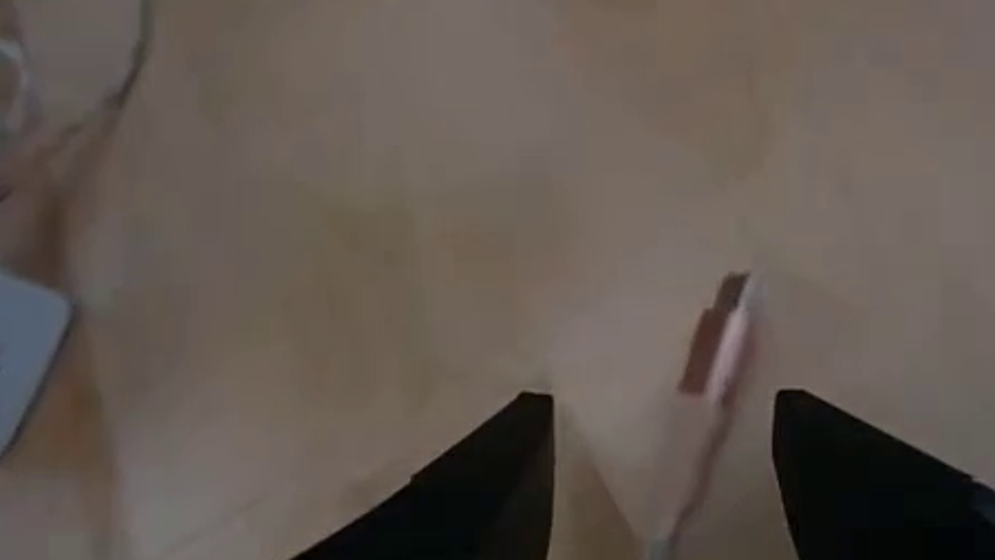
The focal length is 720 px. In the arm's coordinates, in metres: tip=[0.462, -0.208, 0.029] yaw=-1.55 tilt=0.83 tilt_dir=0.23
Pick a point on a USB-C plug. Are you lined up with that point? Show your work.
USB-C plug: at (720, 329)
Where the gripper would land if lowered vertically: (673, 452)
Offset right in the image ≈ 0.010 m
Offset up in the image ≈ 0.022 m
Image right, in the arm's axes = (cos(yaw), sin(yaw)) = (cos(-1.55), sin(-1.55)) = (0.021, -1.000)
Image up, in the arm's axes = (-sin(yaw), cos(yaw)) = (1.000, 0.021)
Move = offset right × image right + offset up × image up = 0.010 × (0.021, -1.000) + 0.022 × (1.000, 0.021) = (0.022, -0.010) m
Target = tip + move = (0.462, -0.208) + (0.022, -0.010) = (0.484, -0.218) m
Length of the move = √(0.022² + (-0.010)²) = 0.024 m
Lined up (within 0.02 m)? 0.024 ≥ 0.02, so no
